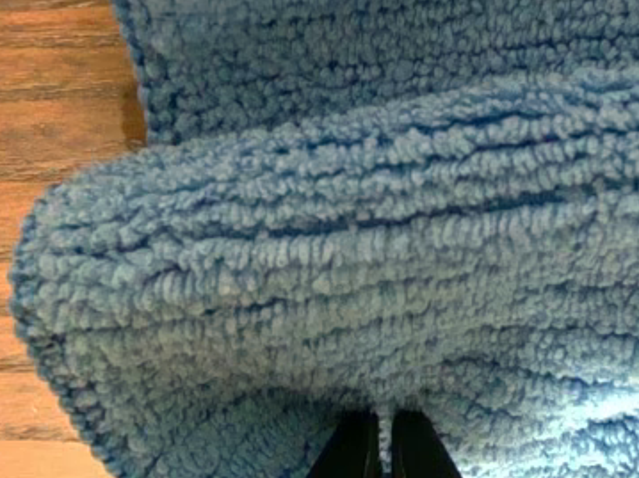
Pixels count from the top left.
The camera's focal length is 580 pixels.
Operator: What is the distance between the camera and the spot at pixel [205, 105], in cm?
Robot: Around 7.3 centimetres.
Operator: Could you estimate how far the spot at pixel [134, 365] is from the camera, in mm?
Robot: Around 72 millimetres.
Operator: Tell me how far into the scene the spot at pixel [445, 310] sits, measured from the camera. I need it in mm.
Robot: Around 70 millimetres.
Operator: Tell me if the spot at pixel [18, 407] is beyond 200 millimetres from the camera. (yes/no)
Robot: No.
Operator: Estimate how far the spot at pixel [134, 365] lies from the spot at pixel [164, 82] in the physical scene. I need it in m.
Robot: Around 0.034 metres.
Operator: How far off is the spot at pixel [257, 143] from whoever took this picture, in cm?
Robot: Around 7.1 centimetres.
